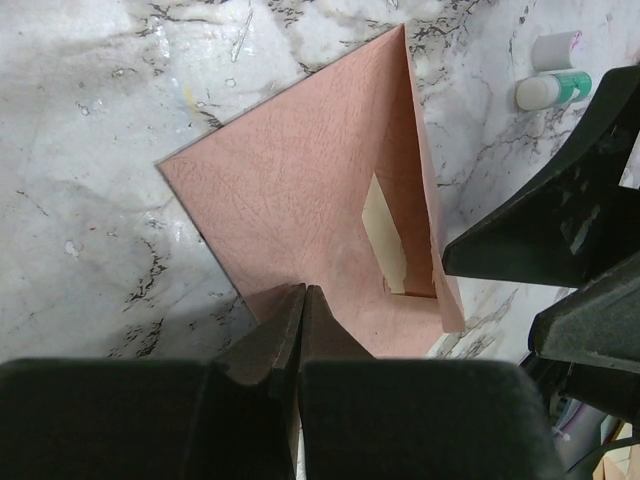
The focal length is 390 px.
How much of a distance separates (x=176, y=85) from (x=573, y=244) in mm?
176

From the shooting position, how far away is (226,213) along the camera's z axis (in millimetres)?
127

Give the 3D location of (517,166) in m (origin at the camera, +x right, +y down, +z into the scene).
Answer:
(0.125, -0.050, 0.250)

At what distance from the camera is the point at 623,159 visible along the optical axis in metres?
0.169

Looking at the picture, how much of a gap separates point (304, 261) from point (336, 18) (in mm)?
88

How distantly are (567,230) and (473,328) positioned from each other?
10.7cm

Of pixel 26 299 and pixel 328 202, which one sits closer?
pixel 26 299

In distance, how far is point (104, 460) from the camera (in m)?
0.028

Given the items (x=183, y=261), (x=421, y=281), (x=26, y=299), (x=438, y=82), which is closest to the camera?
(x=26, y=299)

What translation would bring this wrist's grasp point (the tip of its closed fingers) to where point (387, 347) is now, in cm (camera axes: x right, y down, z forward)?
(3.9, 3.3, 4.9)

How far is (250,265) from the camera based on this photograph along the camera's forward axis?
136 mm

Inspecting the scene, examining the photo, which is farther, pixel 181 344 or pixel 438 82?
pixel 438 82

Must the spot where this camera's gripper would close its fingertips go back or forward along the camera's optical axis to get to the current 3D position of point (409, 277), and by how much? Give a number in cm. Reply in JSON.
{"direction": "forward", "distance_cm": 4.7}

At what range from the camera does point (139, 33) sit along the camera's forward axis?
10.0cm

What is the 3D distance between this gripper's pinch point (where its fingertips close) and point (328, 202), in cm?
3.6

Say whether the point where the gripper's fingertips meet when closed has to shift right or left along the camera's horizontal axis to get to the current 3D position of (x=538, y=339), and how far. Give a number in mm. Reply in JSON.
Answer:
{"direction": "right", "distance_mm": 69}

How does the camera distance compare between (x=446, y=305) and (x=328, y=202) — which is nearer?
(x=328, y=202)

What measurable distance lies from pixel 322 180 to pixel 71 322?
0.092 metres

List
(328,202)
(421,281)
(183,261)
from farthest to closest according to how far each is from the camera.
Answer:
(421,281), (328,202), (183,261)

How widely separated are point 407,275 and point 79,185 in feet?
0.473

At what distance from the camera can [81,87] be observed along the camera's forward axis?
0.311 feet

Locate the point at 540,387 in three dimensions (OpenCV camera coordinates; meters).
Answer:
(0.203, 0.133, 0.362)

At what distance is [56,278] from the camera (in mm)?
100

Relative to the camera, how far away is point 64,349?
0.346 ft

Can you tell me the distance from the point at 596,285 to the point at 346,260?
0.288ft

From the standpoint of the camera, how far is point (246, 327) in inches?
5.61

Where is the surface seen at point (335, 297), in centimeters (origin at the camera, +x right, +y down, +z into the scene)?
(0.5, 2.2, 16.7)
